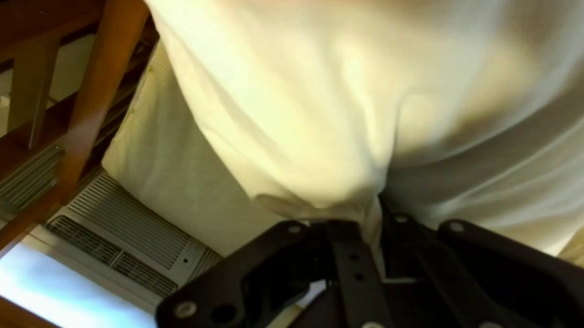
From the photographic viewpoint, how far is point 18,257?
930 millimetres

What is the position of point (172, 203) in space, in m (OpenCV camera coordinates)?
(-0.381, 0.118, 1.052)

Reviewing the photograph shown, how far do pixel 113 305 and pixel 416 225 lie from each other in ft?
3.702

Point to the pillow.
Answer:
(292, 114)

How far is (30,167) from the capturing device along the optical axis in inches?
39.62

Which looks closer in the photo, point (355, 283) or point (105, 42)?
point (355, 283)

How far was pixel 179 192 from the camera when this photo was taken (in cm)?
100.2

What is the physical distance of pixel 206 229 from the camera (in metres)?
1.111

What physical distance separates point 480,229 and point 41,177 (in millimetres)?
1233

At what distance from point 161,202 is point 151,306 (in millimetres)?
332

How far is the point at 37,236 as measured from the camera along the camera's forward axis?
98.0 cm

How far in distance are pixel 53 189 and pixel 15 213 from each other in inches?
4.32

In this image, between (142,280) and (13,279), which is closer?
(13,279)

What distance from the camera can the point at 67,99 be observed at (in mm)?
782

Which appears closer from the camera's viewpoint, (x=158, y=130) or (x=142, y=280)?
(x=158, y=130)

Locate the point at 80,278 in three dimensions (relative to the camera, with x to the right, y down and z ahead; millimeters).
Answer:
(-630, 331, 988)

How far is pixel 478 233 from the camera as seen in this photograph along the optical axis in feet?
0.382

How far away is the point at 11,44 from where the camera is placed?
1.526 ft
